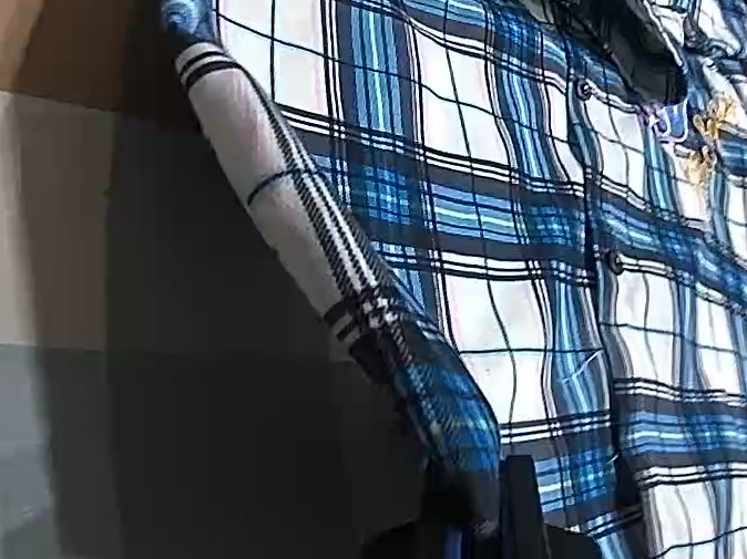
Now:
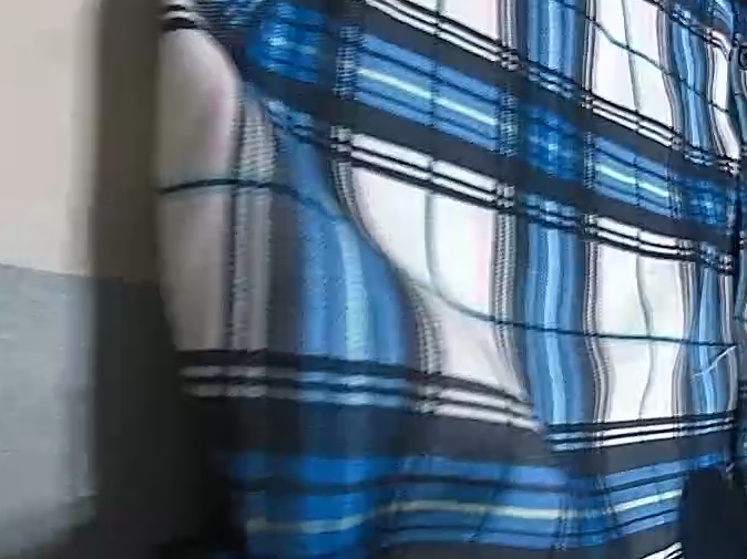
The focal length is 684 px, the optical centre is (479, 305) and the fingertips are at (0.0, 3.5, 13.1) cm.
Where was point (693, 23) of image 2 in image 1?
[522, 68]
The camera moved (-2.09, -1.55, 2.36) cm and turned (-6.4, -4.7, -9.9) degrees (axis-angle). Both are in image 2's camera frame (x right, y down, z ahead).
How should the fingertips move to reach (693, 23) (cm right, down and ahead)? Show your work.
Match in image 1: (522, 68)
Lens distortion: too large to triangulate
Depth ~ 22.2 cm
Right of the camera ~ 7.7 cm
Down from the camera ~ -10.1 cm
From the fingertips = (right, down, depth) - fingertips = (7.7, -10.1, 22.2) - (0.0, 3.5, 13.1) = (7.7, -13.6, 9.1) cm
Between the fingers? no
